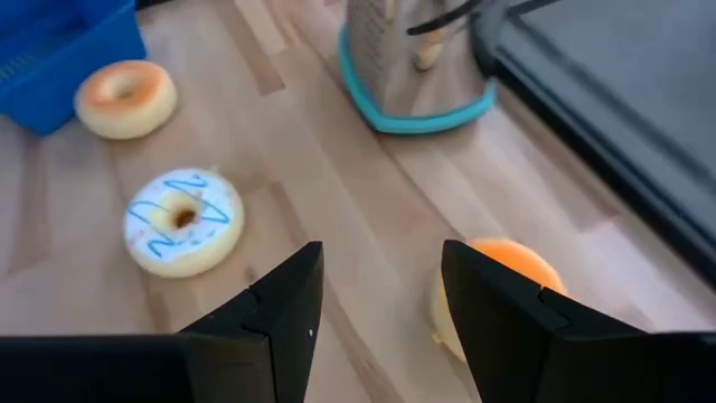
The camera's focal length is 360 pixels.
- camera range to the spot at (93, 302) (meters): 0.253
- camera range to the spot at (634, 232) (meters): 0.268
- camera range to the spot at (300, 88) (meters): 0.350
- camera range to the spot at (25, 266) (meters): 0.267
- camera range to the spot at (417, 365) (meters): 0.229
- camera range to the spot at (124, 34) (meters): 0.338
